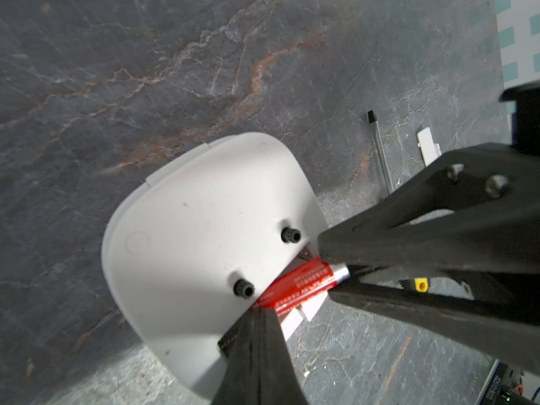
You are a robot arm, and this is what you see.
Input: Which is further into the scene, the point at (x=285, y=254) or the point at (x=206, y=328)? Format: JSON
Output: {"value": "point at (x=285, y=254)"}
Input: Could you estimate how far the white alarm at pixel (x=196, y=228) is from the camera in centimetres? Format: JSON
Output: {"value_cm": 9.3}
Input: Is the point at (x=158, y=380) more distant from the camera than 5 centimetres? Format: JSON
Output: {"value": true}
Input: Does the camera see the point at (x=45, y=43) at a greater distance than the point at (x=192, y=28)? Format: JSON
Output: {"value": false}
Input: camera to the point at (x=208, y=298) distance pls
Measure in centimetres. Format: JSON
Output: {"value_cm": 9.3}
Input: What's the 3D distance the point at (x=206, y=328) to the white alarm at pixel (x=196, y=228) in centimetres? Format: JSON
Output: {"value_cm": 3.8}
